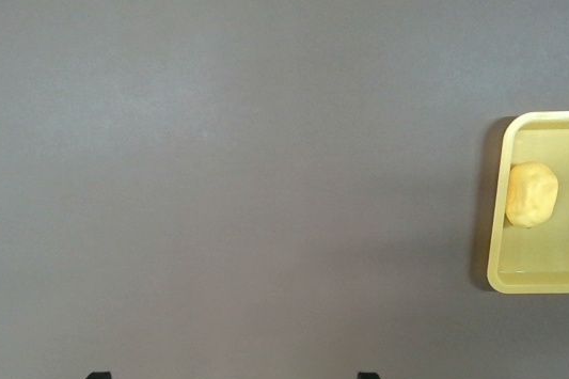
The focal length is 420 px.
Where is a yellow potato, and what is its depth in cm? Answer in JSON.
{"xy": [532, 188], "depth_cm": 56.3}
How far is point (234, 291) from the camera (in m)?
0.658
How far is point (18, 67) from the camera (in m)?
0.590
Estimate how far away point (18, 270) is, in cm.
66.7
